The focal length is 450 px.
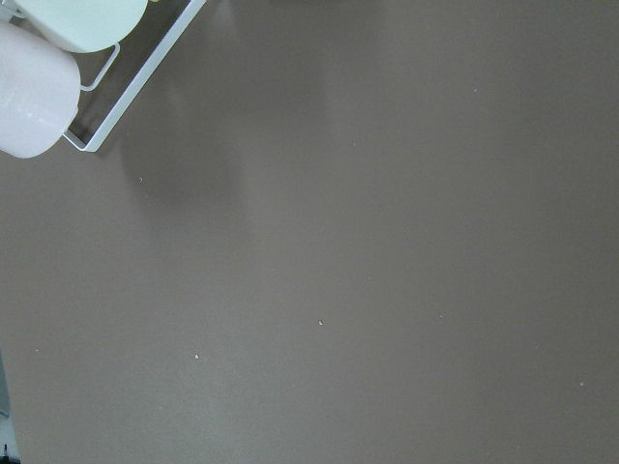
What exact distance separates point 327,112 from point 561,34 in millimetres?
169

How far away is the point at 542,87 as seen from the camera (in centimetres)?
31.3

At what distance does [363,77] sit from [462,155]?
0.09 meters

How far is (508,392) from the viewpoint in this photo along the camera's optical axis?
340 mm

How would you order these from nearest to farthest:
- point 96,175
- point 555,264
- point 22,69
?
point 22,69
point 555,264
point 96,175

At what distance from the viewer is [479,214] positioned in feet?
1.08

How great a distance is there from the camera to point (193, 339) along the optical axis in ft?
1.25

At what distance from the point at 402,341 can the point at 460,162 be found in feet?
0.47

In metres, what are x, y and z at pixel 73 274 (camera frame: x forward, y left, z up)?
(0.394, 0.208, -0.035)

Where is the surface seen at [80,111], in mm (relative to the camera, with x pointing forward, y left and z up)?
(373, 190, 102)

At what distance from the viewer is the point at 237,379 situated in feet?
1.24

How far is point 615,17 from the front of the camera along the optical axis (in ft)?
0.99

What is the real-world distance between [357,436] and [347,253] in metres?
0.15

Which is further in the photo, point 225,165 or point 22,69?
point 225,165

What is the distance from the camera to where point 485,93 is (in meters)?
0.32

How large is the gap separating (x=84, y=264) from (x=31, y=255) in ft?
0.17

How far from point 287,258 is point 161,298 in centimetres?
11.6

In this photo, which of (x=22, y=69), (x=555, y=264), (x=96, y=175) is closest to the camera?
(x=22, y=69)

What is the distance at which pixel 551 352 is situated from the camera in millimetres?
331

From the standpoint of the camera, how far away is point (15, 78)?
25.0cm

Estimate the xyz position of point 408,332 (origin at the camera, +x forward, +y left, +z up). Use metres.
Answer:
(0.348, -0.076, -0.075)

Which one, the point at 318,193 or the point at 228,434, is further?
the point at 228,434

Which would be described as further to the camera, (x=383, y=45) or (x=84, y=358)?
(x=84, y=358)
